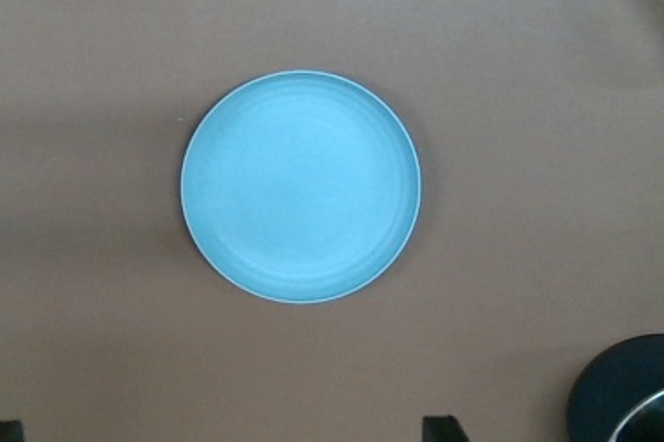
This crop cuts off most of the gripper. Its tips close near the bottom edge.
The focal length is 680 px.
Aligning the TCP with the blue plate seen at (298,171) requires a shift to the right.
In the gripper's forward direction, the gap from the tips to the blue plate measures 415 mm.
